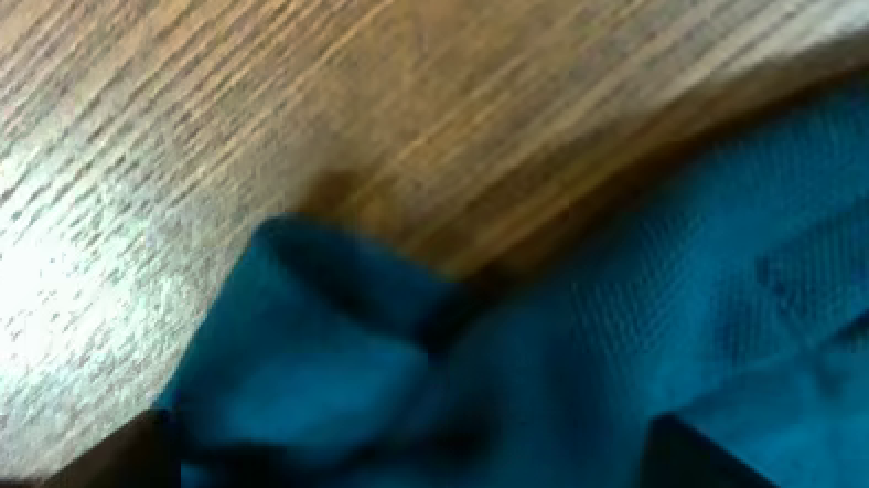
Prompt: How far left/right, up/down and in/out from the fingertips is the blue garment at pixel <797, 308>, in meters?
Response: 0.050 to the right, 0.017 up, 0.007 forward

